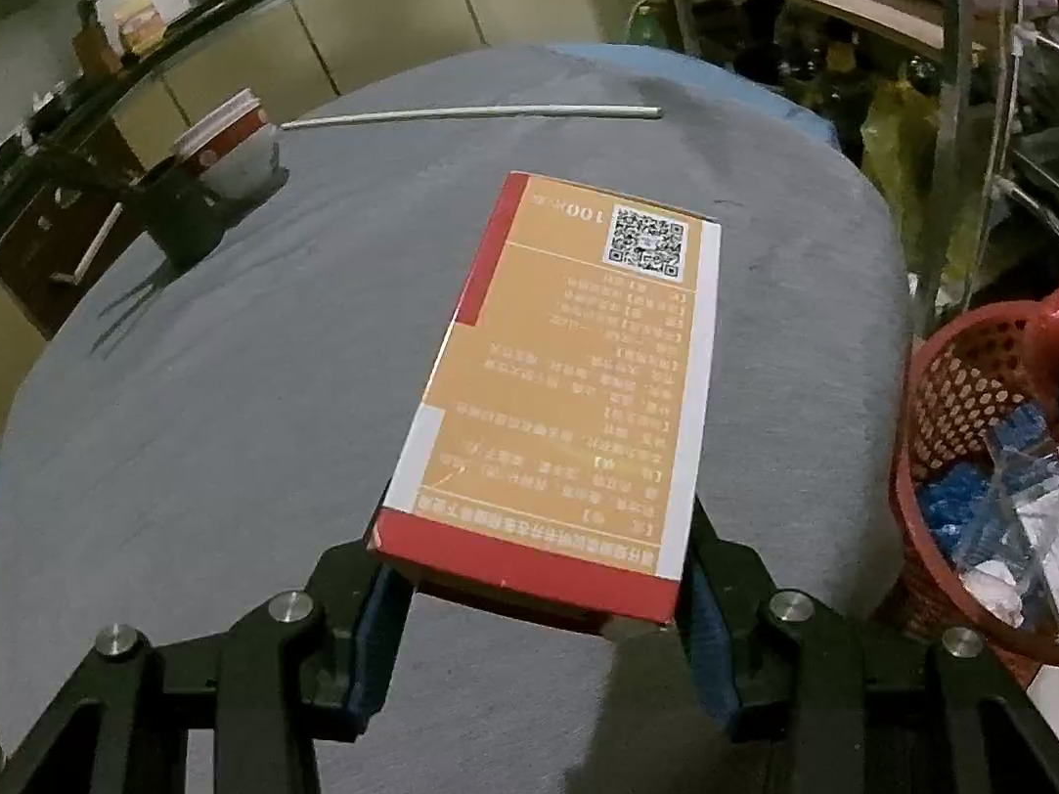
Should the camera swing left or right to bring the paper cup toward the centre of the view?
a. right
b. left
b.

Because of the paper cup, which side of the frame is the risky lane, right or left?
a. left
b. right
a.

